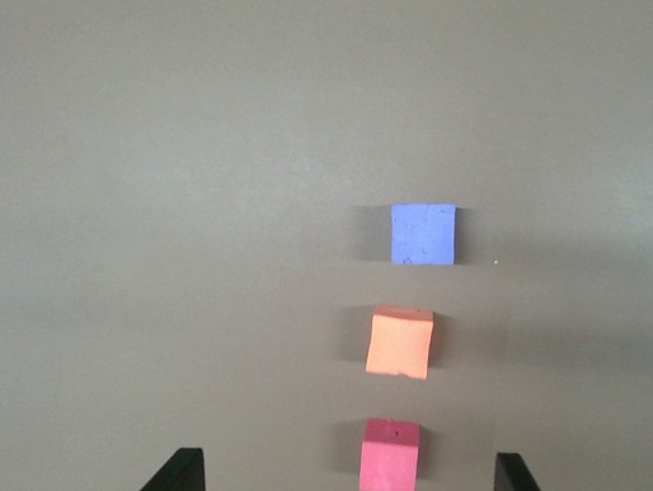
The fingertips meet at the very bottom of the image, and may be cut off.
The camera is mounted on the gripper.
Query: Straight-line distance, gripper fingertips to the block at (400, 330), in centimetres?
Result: about 34.0 centimetres
